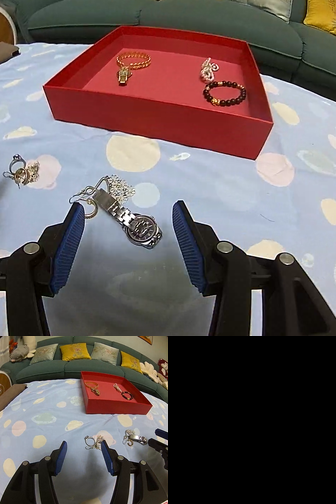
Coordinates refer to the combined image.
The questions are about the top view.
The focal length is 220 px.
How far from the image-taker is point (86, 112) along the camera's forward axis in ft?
0.703

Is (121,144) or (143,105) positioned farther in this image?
(121,144)

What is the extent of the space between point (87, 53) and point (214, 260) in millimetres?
302

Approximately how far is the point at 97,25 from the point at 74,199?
3.094 feet

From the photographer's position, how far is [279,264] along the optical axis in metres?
0.072

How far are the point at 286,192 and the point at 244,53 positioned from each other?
0.260 m

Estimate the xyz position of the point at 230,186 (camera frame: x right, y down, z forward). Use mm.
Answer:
(58, 17, 196)

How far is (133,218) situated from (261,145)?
136mm

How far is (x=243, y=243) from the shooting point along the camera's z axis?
6.38 inches

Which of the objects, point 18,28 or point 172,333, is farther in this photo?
point 18,28

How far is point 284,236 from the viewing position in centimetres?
16.6

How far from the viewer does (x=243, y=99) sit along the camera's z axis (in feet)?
0.917

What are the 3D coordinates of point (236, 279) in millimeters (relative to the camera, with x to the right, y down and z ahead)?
(25, 38, 66)

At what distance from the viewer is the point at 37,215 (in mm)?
161

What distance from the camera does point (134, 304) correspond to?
0.420 ft

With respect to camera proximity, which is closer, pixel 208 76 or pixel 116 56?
pixel 208 76

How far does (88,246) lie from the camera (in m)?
0.151
